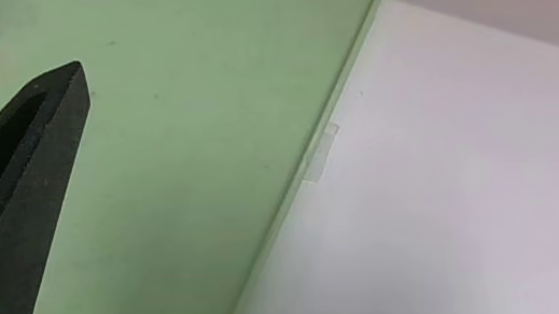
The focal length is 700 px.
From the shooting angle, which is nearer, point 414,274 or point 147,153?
point 414,274

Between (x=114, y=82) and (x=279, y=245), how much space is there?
11.5cm

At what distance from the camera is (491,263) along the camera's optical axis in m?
0.280

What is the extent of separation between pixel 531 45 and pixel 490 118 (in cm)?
5.4

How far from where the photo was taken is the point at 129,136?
12.44 inches

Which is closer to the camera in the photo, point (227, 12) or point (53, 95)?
point (53, 95)

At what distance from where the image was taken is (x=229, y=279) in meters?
0.277

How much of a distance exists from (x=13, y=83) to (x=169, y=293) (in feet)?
0.445

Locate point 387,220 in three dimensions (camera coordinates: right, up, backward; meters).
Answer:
(0.045, -0.026, -0.292)

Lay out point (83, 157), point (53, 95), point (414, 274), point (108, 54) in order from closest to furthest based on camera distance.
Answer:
point (53, 95) → point (414, 274) → point (83, 157) → point (108, 54)

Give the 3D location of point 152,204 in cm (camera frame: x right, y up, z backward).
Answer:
(-5.3, -2.0, -29.6)

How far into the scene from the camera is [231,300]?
27.3 centimetres

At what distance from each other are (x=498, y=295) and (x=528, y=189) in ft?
0.169

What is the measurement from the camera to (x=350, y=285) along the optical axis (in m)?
0.277

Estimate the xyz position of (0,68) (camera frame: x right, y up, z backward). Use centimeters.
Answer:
(-13.5, 4.3, -33.9)

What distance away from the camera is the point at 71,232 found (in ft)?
0.952

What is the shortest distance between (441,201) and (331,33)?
0.337 feet

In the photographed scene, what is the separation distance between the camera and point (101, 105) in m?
0.326

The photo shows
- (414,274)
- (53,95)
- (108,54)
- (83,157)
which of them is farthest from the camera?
(108,54)

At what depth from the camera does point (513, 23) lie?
1.151ft

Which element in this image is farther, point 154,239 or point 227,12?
point 227,12

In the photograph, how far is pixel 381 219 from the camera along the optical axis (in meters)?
0.292

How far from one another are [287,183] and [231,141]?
33mm
